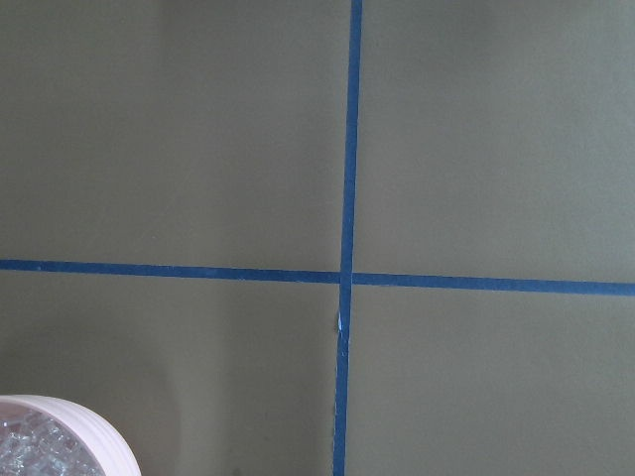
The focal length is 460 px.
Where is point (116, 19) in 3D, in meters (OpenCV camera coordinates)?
(-0.198, -0.213, 0.449)

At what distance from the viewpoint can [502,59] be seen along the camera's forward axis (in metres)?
0.400

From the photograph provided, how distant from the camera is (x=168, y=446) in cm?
40.1

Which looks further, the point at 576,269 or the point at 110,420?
the point at 110,420

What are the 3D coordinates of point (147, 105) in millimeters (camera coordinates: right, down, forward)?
(-163, -125, 436)

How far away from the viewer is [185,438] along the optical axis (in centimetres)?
40.0

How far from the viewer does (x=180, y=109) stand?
0.431 meters

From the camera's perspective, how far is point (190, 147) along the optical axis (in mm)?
427

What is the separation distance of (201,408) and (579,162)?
386mm

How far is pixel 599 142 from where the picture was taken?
38.4 cm

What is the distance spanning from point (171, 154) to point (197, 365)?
7.67 inches

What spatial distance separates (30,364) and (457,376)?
0.385m

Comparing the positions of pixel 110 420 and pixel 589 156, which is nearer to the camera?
pixel 589 156

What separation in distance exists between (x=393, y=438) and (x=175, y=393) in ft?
0.632

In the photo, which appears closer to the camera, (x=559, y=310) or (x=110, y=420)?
(x=559, y=310)

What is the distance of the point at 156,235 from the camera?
0.422 meters

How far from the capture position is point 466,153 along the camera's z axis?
1.300ft

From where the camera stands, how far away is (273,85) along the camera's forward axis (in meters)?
0.423

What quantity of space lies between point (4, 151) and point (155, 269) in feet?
0.651

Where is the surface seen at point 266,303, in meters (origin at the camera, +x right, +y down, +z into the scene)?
(-0.046, 0.059, 0.404)

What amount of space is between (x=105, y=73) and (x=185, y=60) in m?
0.081
